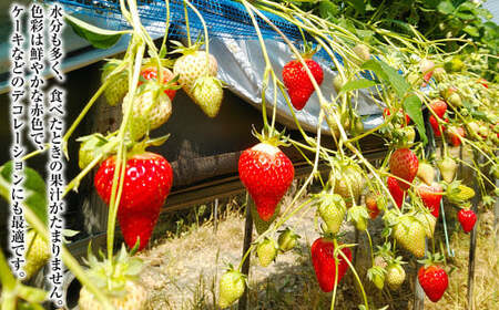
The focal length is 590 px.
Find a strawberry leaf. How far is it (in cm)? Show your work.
Pixel: (95, 33)
Edges: (65, 19), (118, 40)
Span in pixels = sqrt((118 - 65)**2 + (40 - 19)**2) = 57 px
Real span ~ 3.4 cm
Depth = focal length * real span / span in pixels = 590 * 3.4 / 57 = 35.2 cm
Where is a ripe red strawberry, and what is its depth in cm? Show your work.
Pixel: (138, 193)
Edges: (139, 153), (139, 249)
Span in pixels = 249 - 153 = 96 px
Real span ~ 5.5 cm
Depth = focal length * real span / span in pixels = 590 * 5.5 / 96 = 33.8 cm
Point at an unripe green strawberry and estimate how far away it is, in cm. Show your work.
Pixel: (148, 111)
Edges: (131, 136), (162, 92)
Span in pixels = sqrt((162 - 131)**2 + (136 - 92)**2) = 54 px
Real span ~ 2.9 cm
Depth = focal length * real span / span in pixels = 590 * 2.9 / 54 = 31.7 cm
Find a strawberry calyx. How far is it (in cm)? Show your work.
Pixel: (113, 271)
Edges: (87, 271), (141, 270)
Span in pixels = sqrt((141 - 87)**2 + (271 - 270)**2) = 54 px
Real span ~ 2.7 cm
Depth = focal length * real span / span in pixels = 590 * 2.7 / 54 = 29.5 cm
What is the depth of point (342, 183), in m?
0.452
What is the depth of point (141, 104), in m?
0.318
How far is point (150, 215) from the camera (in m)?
0.348
